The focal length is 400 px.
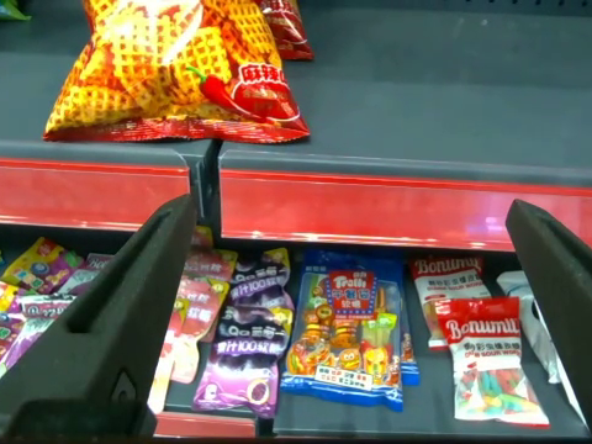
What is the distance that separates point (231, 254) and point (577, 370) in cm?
54.8

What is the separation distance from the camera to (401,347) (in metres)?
0.493

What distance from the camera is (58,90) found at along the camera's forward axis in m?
0.266

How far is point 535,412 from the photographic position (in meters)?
0.442

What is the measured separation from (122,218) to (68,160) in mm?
39

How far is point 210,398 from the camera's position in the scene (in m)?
0.467

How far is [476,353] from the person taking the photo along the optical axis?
18.79 inches

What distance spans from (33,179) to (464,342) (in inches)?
18.43

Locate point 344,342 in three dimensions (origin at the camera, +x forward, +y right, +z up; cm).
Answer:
(48.6, 5.9, -14.6)

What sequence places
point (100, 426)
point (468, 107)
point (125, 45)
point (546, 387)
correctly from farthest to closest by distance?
point (546, 387) > point (468, 107) > point (125, 45) > point (100, 426)

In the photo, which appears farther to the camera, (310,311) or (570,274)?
(310,311)

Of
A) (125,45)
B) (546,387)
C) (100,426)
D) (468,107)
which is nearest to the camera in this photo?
(100,426)

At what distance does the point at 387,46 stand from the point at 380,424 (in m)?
0.385

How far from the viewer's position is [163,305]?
10.0cm

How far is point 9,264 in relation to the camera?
2.079ft

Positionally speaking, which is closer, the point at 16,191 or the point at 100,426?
the point at 100,426

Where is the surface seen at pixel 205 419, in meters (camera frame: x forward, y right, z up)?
(0.460, -0.102, -0.224)

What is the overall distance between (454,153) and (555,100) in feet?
0.351

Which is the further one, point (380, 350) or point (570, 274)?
point (380, 350)

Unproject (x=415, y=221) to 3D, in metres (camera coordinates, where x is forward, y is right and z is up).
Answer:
(0.201, 0.060, 0.000)

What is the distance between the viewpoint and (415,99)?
10.11 inches

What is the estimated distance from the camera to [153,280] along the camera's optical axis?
0.094 m

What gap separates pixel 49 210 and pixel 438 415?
432 mm
